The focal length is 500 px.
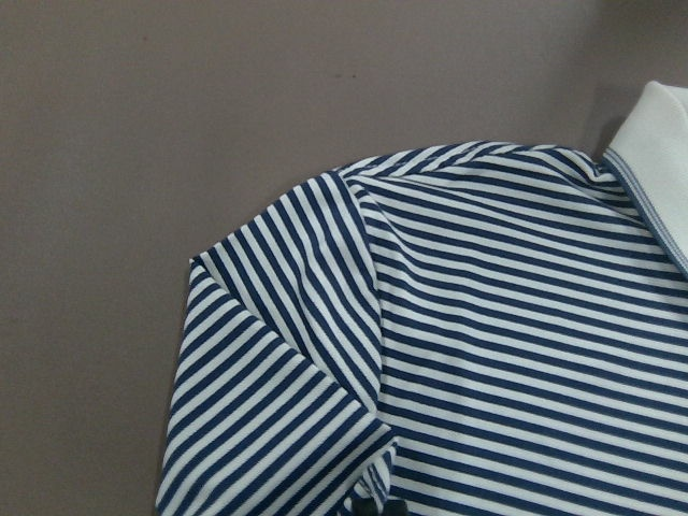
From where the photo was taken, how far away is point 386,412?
0.176 m

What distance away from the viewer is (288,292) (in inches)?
7.41

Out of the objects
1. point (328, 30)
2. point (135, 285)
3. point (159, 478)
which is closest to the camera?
point (159, 478)

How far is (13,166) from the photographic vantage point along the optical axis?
0.679 ft

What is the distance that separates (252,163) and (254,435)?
0.109 metres

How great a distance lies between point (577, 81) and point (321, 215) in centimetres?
13.8

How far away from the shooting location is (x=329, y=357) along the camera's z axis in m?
0.179

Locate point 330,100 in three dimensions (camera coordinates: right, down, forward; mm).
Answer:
(-6, -72, 223)

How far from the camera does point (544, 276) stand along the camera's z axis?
197 millimetres

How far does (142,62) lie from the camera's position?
22.7 cm

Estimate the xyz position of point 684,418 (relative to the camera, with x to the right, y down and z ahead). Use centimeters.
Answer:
(12.1, 5.6, 17.6)

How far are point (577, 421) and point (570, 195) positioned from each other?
9.0 cm

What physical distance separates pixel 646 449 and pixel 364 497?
0.098 meters

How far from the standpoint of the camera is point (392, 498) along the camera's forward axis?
167 millimetres

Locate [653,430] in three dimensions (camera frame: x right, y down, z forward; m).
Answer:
(0.108, 0.059, 0.174)

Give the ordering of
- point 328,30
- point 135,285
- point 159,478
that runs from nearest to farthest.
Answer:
point 159,478 → point 135,285 → point 328,30

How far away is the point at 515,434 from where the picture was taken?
0.565 feet

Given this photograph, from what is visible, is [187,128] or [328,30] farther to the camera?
[328,30]

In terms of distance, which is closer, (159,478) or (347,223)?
(159,478)

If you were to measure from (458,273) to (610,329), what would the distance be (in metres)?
0.060

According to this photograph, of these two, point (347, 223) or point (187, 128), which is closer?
point (347, 223)

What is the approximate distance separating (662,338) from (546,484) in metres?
0.073

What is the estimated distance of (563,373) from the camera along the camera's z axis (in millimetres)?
181
